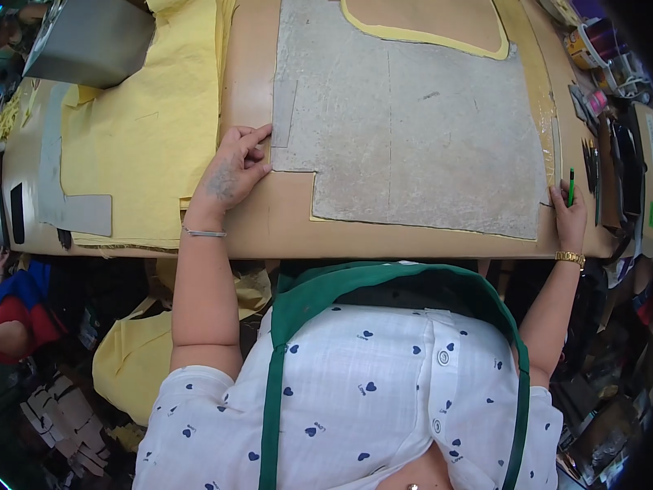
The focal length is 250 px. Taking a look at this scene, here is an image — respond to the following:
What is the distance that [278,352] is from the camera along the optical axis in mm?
169

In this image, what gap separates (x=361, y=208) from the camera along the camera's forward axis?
1.015 feet

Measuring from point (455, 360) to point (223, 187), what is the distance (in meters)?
0.27

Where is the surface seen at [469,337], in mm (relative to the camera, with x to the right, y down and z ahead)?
(120, 75, 173)

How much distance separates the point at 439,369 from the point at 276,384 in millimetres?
115

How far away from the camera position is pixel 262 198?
322mm

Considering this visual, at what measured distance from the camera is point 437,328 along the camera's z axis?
179 millimetres

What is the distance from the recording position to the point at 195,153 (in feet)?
0.95

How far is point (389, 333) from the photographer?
0.18 m

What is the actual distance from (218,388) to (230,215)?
229 mm

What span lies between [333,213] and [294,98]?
16.2cm

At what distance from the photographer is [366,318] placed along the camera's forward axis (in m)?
0.19

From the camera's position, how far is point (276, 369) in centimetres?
15.6

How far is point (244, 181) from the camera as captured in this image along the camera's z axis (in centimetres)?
26.7

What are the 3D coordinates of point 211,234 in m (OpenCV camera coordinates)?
(-0.126, -0.012, 0.254)

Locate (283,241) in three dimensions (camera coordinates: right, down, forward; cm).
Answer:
(-5.7, -0.5, 32.9)
